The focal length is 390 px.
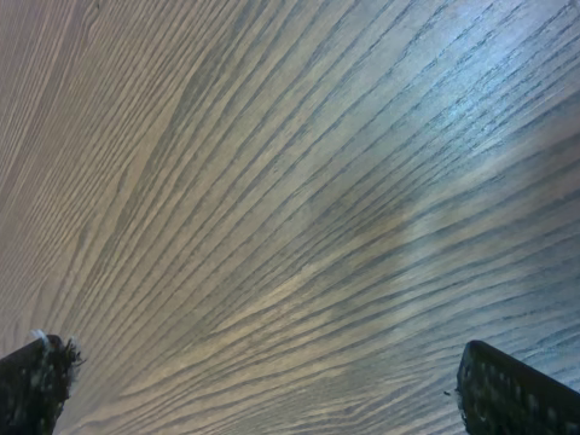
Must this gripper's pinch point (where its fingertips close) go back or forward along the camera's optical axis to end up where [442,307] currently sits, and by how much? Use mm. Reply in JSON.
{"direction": "forward", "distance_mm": 79}

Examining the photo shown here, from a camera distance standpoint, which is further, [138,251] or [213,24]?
[138,251]

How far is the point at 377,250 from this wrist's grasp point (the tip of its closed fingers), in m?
0.101

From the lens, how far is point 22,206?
335 mm

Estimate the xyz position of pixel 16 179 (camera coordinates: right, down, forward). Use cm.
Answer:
(-24.1, -3.3, 33.0)

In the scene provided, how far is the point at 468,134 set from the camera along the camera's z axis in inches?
6.12

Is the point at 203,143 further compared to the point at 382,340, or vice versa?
the point at 203,143

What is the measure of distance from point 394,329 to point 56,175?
0.273 m

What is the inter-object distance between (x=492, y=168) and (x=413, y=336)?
0.082 meters

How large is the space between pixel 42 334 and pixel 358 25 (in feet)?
1.265

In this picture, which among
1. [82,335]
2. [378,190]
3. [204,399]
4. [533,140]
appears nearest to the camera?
[533,140]

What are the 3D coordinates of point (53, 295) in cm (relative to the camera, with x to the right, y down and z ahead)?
(-21.2, 7.0, 33.9)

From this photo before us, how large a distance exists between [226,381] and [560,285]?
0.192 meters

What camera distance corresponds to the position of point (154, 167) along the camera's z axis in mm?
244

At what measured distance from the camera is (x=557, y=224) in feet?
0.484

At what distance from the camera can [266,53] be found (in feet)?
0.624

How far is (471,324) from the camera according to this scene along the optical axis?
170mm

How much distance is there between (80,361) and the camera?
34.0cm

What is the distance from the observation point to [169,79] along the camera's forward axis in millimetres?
223

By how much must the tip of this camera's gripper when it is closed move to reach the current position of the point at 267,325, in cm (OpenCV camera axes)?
(-0.8, 2.8, 13.0)

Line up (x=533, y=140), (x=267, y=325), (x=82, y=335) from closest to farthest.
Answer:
1. (x=533, y=140)
2. (x=267, y=325)
3. (x=82, y=335)

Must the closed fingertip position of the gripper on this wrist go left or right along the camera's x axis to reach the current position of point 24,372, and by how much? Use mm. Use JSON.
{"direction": "left", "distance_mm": 46}

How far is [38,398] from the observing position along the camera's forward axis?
2.95 inches

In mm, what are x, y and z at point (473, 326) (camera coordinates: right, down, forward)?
(77, 46, 170)

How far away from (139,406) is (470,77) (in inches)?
12.62

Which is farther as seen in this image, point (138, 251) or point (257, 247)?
point (138, 251)
